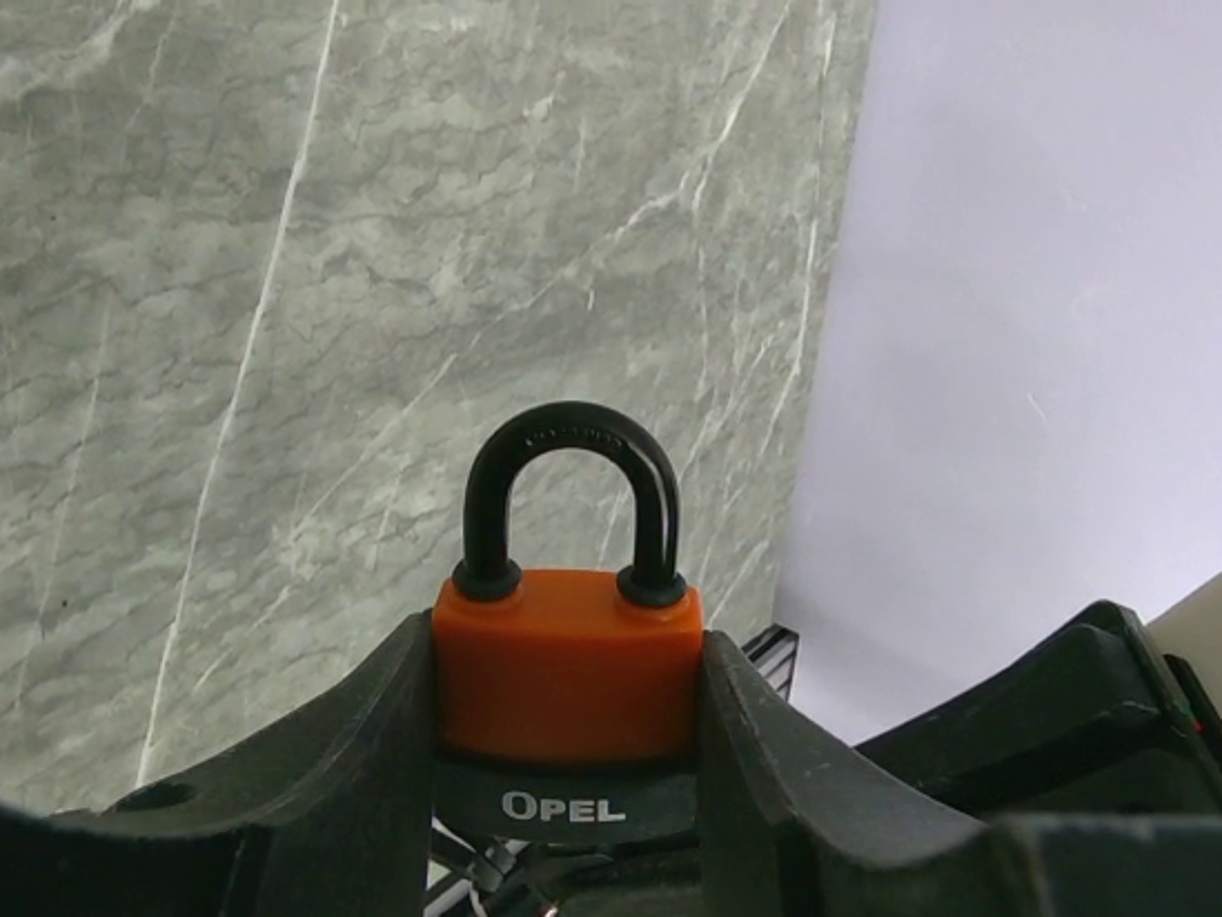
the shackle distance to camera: 4.9 in
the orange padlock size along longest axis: 2.6 in
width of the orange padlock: 1.6 in
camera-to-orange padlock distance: 5.0 in
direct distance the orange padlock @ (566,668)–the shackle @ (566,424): 1.4 in
